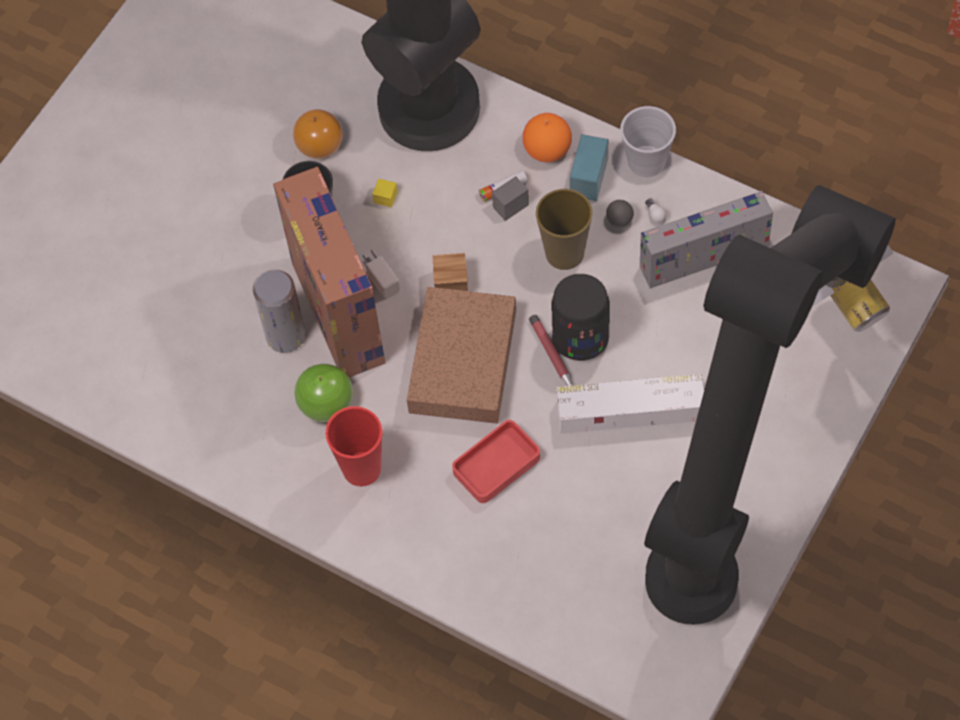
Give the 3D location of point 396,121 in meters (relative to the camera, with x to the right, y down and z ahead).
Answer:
(-0.112, -0.321, 2.994)

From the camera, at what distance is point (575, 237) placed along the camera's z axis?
282.7cm

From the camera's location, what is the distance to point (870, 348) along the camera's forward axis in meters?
2.84

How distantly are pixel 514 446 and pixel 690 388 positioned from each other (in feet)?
0.76

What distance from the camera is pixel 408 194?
9.780ft

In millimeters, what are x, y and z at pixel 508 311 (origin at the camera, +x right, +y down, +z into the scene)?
(36, -62, 2847)

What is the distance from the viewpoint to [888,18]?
13.665 ft

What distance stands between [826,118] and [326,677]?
1379 mm

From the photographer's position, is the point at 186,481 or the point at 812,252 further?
the point at 186,481

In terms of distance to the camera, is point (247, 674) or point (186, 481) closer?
point (186, 481)

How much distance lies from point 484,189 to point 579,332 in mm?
288

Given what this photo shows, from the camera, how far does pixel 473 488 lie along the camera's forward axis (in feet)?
9.04

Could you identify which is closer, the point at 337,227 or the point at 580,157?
the point at 337,227

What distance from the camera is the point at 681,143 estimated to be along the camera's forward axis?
13.313 ft

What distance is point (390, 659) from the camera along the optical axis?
3626mm

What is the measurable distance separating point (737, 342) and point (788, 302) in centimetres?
9.0

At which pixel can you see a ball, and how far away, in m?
[619, 213], 2.913 m

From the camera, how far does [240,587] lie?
145.48 inches
